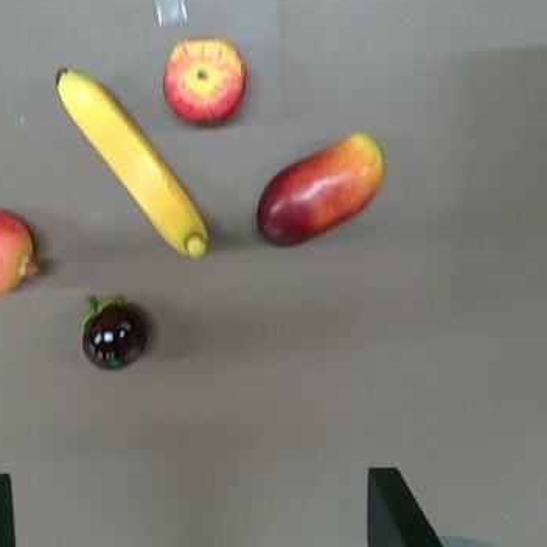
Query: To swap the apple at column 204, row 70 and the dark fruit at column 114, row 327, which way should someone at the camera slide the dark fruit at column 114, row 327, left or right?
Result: right
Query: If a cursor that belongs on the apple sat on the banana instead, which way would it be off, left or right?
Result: left
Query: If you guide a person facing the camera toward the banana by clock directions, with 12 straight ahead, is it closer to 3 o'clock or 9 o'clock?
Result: 3 o'clock
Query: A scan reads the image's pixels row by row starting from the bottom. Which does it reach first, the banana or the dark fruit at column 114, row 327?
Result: the dark fruit
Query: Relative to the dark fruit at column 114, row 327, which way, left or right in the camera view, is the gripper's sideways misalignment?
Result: right
